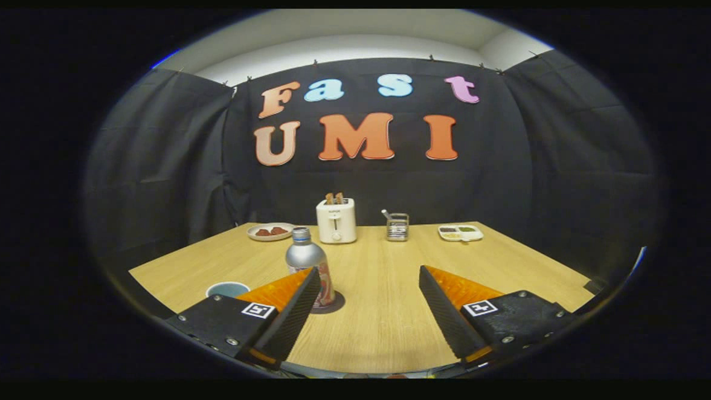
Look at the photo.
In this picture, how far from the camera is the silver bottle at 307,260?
around 290 millimetres
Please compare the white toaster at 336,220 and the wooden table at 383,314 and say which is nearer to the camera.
the wooden table
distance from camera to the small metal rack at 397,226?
around 711 millimetres
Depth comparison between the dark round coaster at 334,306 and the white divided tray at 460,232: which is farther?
the white divided tray
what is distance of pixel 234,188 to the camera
around 991 millimetres
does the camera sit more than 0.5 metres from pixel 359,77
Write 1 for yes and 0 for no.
1
